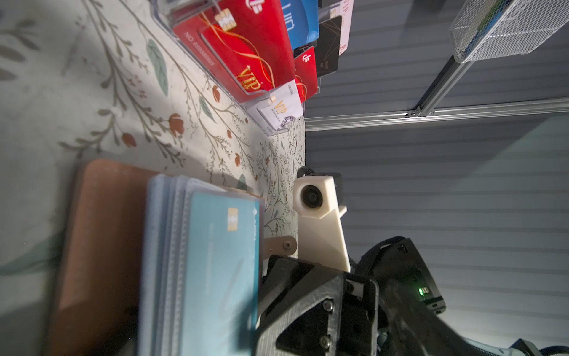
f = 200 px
Q: depth of pixel (53,222)
Report lengths in cm.
A: 6.0 centimeters
Q: Give a pixel on the peach card holder, and its distance along the optical axis in cm.
A: (101,230), 7.0 centimeters
Q: Can you tell if pixel (126,53) is more than 18 centimeters away from the camera? Reply YES or NO.
A: NO
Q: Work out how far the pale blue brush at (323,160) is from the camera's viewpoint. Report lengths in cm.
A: This image doesn't seem to have a pale blue brush in it.
